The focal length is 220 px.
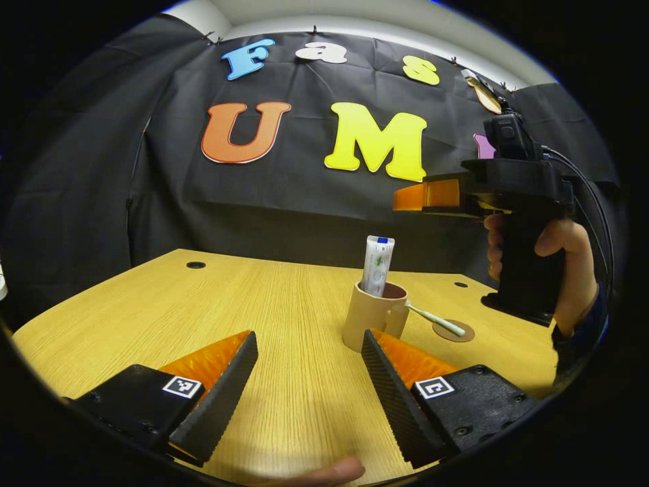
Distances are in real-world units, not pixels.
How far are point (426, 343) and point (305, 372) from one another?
0.20 m

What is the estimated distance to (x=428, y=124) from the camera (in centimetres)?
61.0

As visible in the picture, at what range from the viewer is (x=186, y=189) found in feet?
1.85

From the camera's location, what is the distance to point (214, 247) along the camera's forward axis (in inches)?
24.08

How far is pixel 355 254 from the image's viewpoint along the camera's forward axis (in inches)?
26.49

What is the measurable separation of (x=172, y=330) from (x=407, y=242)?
687mm

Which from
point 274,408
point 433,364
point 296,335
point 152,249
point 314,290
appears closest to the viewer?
point 433,364

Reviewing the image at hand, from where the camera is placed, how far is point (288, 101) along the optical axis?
573 mm

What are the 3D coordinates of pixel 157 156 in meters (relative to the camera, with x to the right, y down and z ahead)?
(-0.560, -0.344, 0.515)

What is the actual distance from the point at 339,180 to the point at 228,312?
507 mm

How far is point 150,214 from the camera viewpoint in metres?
0.55

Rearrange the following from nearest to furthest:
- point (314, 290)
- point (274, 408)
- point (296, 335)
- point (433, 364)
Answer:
point (433, 364), point (274, 408), point (296, 335), point (314, 290)

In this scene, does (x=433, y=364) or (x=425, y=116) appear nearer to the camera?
(x=433, y=364)

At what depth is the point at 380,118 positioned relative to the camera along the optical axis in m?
0.60

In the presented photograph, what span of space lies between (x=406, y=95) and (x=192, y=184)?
33.40 inches

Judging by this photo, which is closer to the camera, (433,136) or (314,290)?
(314,290)

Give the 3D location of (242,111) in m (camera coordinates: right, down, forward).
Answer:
(-0.266, -0.506, 0.558)

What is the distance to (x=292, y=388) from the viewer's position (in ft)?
0.57

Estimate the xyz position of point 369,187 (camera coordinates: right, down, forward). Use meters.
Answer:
(0.139, -0.197, 0.635)

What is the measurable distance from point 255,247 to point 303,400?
535 mm

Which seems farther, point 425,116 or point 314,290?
point 425,116

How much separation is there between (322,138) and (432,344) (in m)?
0.66

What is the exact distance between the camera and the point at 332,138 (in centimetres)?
60.5
